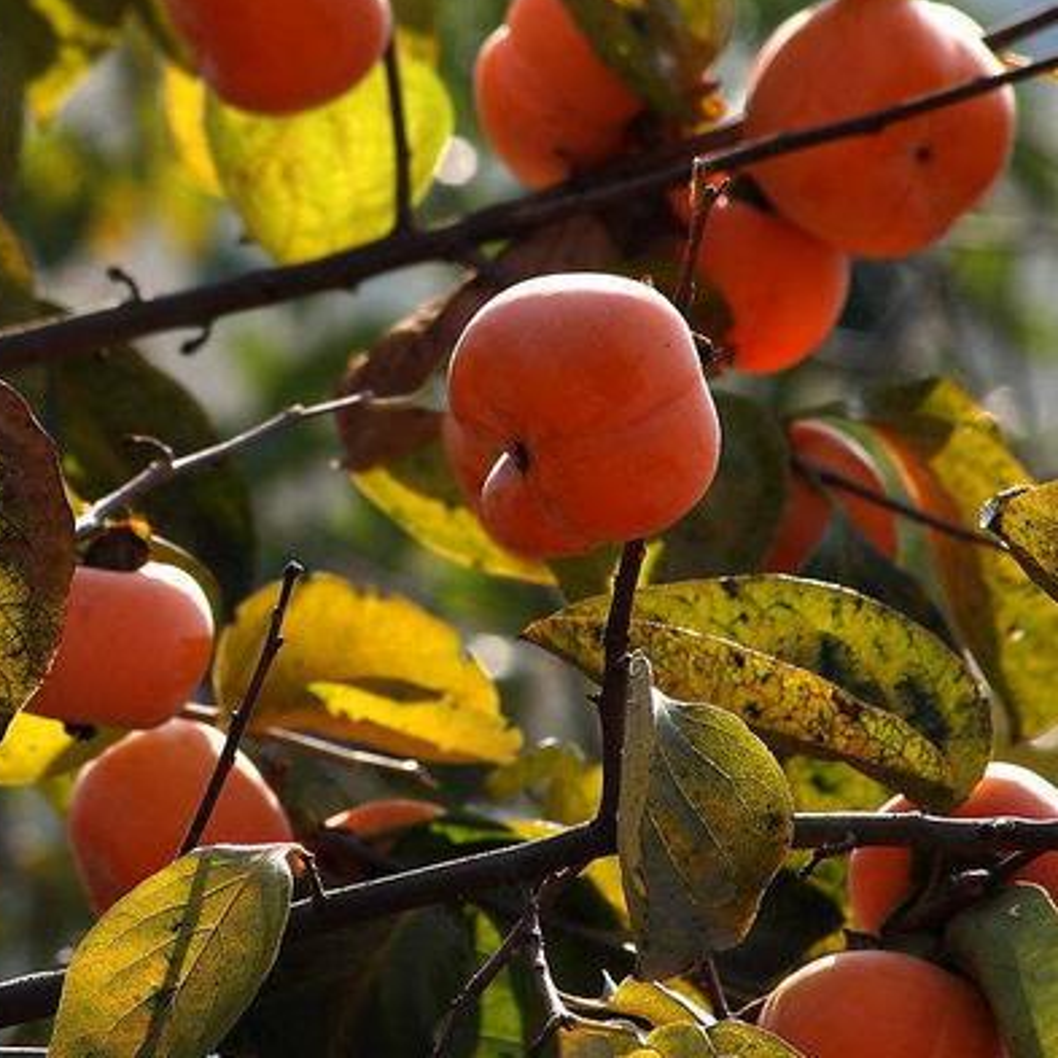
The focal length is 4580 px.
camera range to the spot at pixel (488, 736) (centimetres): 134.6
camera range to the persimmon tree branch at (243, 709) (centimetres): 109.8
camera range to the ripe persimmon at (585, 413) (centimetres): 102.3
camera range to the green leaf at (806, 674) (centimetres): 109.2
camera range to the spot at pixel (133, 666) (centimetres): 117.8
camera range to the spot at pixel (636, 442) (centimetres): 103.0
